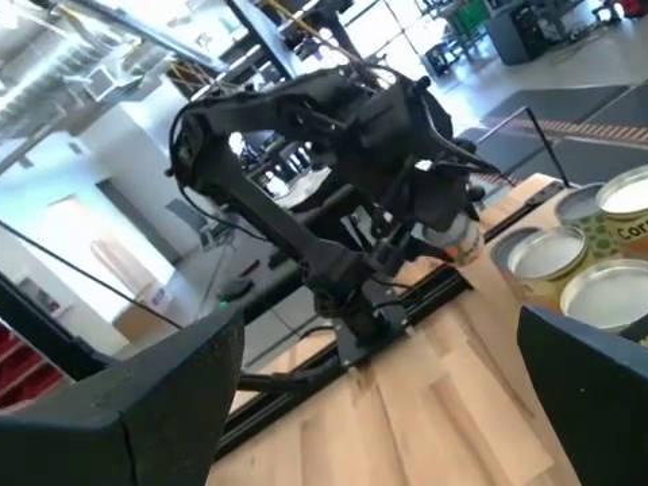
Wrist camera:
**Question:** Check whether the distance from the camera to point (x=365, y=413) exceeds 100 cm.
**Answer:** no

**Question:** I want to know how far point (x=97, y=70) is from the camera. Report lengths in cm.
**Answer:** 440.5

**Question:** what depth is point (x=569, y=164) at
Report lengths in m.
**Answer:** 2.380

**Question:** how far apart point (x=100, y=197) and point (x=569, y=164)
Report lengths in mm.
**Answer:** 4477

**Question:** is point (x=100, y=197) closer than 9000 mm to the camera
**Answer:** yes

